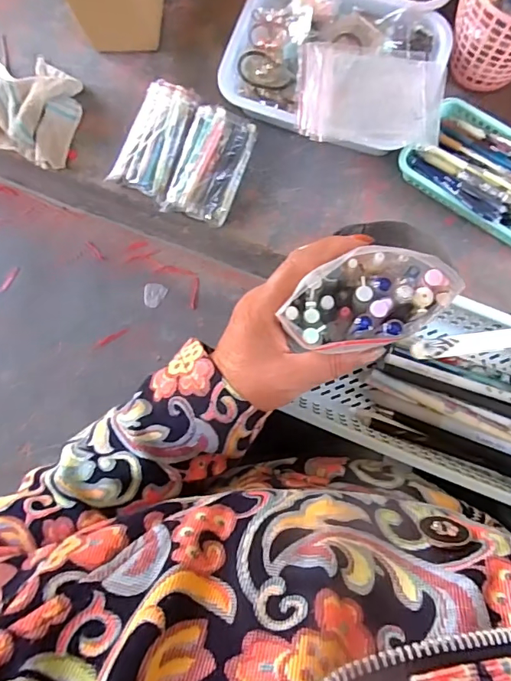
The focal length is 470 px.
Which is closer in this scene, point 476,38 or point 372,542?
point 372,542

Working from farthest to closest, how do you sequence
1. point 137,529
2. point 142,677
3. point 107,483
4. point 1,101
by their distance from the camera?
point 1,101 → point 107,483 → point 137,529 → point 142,677

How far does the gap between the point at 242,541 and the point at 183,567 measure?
1.20 inches

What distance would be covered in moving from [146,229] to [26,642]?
2.550ft

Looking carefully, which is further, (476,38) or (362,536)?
(476,38)

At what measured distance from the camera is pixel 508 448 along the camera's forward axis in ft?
1.18

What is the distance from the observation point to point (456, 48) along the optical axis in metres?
0.66

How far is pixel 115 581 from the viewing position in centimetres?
19.2

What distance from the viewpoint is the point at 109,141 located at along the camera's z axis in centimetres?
72.7

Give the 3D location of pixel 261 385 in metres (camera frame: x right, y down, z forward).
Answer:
(0.003, 0.027, 0.283)

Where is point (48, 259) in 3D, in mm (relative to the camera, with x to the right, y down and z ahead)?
(-399, -157, 908)

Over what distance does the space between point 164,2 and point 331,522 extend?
0.84 meters

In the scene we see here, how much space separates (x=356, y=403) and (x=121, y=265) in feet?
2.01

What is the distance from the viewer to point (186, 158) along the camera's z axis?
678 mm

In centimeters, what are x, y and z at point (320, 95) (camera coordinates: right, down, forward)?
(8.6, -32.1, 61.6)

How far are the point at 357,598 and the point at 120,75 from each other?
2.627 feet

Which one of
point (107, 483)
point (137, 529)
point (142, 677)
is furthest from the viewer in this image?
point (107, 483)

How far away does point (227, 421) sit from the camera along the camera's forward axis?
294 millimetres

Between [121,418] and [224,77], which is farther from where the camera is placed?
[224,77]

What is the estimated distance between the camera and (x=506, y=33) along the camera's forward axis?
1.849 ft

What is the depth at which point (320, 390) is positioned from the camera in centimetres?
40.0

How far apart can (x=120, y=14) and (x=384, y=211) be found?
0.46m

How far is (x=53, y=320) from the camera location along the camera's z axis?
874 mm
